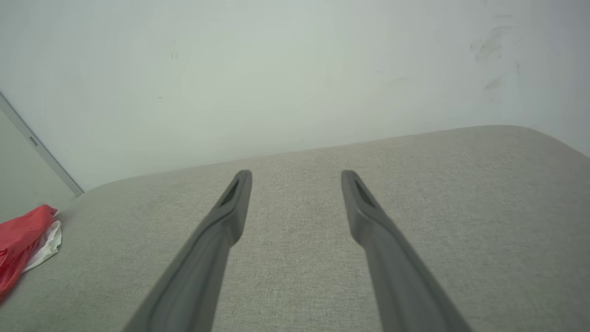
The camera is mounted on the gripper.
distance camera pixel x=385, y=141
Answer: About 44.3 cm
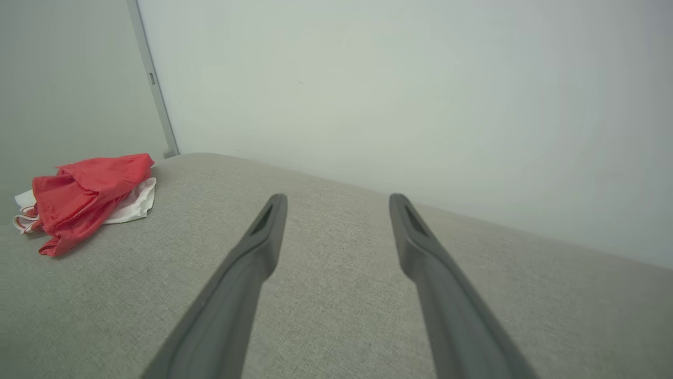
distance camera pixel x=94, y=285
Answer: About 27.7 cm
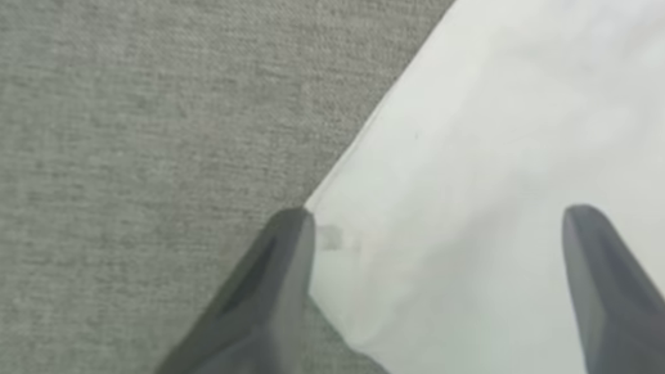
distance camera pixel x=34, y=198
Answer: About 14.8 cm
